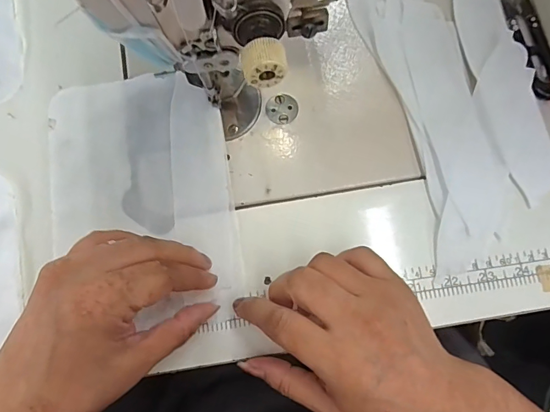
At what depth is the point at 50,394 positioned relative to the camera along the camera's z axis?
18.9 centimetres

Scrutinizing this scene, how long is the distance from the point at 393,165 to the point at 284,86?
0.336ft

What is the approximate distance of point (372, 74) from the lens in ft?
1.069

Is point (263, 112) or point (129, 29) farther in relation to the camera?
point (263, 112)

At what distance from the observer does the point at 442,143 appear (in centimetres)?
30.3

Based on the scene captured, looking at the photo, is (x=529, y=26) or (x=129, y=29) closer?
(x=129, y=29)

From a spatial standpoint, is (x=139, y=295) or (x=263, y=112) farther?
(x=263, y=112)

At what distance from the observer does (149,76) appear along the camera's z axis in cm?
33.1

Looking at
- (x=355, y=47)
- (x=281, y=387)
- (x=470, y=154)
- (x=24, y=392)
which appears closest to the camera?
(x=24, y=392)

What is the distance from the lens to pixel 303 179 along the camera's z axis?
1.003 ft

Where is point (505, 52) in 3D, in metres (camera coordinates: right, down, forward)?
(0.172, -0.111, 0.320)

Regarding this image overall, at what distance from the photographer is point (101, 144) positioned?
0.317 metres

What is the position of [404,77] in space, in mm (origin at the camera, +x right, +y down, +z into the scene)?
(98, -94, 323)

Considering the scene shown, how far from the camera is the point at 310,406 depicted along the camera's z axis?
0.234 metres

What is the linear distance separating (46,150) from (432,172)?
0.286 meters

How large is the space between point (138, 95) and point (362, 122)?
172mm

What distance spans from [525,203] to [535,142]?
0.047 m

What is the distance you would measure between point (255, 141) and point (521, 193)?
0.644 ft

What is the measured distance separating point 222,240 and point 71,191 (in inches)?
4.64

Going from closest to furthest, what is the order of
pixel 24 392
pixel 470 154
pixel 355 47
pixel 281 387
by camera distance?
pixel 24 392 → pixel 281 387 → pixel 470 154 → pixel 355 47

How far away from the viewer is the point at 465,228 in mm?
284

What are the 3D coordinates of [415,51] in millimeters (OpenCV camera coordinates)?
(107, -115, 328)

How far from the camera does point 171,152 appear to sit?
1.021 feet
